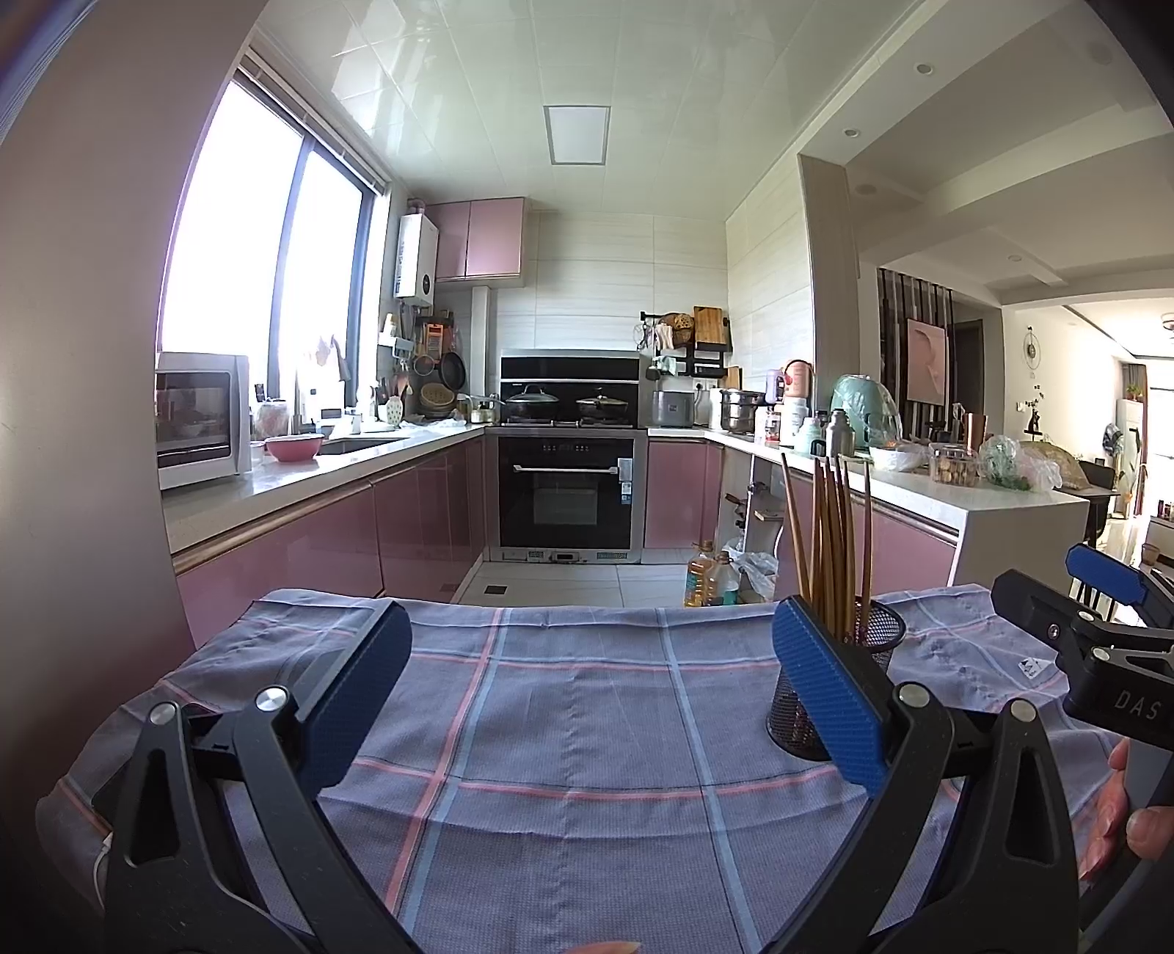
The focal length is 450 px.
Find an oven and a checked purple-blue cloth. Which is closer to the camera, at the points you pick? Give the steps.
Oven: at (564, 488), depth ≈ 251.5 cm
Checked purple-blue cloth: at (564, 776), depth ≈ 24.0 cm
Compare the depths: 24.0 < 251.5
Closer to the camera: checked purple-blue cloth
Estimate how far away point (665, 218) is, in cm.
280.0
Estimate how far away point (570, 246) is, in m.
2.825
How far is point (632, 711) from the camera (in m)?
0.312
